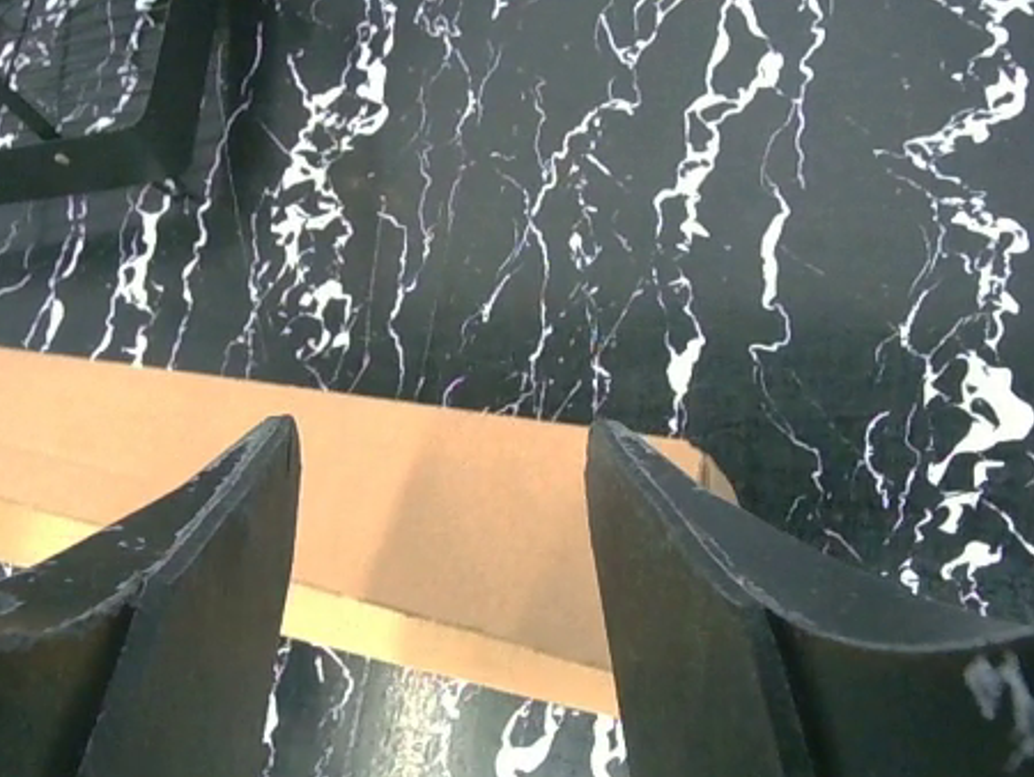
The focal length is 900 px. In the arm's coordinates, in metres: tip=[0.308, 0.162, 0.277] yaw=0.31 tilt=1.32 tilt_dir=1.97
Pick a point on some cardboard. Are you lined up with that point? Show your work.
Cardboard: at (444, 557)
Where the gripper would land if lowered straight down: (529, 515)
Error right in the picture ≈ -0.017 m
Error up in the picture ≈ -0.009 m
Picture right, in the arm's axes = (cos(yaw), sin(yaw)) = (cos(0.31), sin(0.31)) = (0.952, 0.305)
Picture up, in the arm's axes = (-sin(yaw), cos(yaw)) = (-0.305, 0.952)
Move = error right × picture right + error up × picture up = -0.017 × (0.952, 0.305) + (-0.009) × (-0.305, 0.952) = (-0.013, -0.014) m
Goal = tip + move = (0.308, 0.162) + (-0.013, -0.014) = (0.295, 0.148) m
Length of the move = √((-0.013)² + (-0.014)²) = 0.019 m
Lined up (within 0.02 m)? 0.019 < 0.02, so yes
